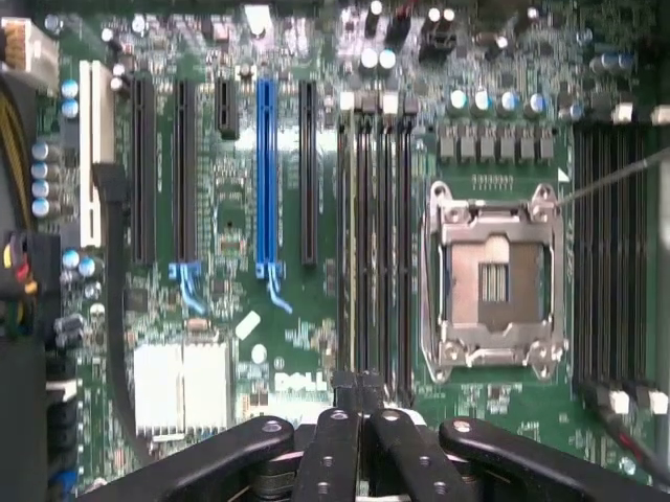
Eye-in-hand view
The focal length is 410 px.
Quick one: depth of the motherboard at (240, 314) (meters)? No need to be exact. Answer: The depth is 0.21 m.
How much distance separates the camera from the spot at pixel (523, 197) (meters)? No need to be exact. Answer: Depth: 0.21 m.
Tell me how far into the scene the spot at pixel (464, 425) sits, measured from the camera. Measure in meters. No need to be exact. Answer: It's roughly 0.10 m from the lens.
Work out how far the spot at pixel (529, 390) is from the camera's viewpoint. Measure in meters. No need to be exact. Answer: It's roughly 0.22 m from the lens.
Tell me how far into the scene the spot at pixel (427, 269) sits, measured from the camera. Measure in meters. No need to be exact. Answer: It's roughly 0.21 m from the lens.
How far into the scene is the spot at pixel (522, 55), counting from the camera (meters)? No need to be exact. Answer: I'd say 0.21 m.
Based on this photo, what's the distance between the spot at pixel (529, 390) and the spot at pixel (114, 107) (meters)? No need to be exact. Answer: Just about 0.26 m.
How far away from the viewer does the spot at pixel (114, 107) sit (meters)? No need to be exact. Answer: It's 0.20 m away.
